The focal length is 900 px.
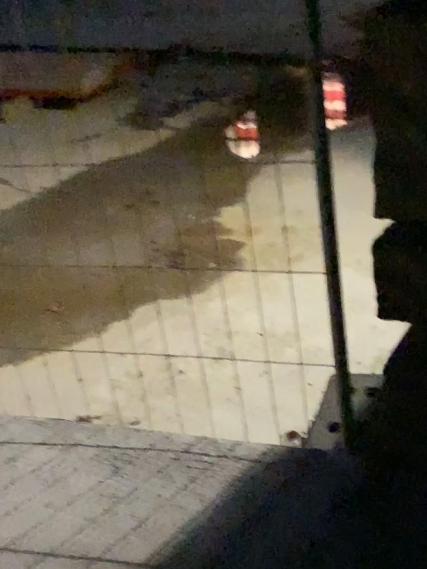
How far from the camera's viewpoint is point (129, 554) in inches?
84.6

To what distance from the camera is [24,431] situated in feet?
9.05

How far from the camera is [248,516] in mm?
2200

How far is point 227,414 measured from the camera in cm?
320

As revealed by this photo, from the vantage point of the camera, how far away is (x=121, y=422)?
3124 mm

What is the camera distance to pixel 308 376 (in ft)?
11.3

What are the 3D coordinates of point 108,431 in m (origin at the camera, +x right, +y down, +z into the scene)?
(-0.32, 0.44, 2.72)

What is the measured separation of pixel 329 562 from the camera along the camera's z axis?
2001 mm

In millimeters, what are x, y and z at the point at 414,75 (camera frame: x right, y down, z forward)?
(421, -438, 1904)

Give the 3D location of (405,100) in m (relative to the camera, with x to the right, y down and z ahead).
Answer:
(0.41, -0.39, 1.93)

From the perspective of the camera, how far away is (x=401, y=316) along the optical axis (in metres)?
2.19

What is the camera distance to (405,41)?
1.89 meters
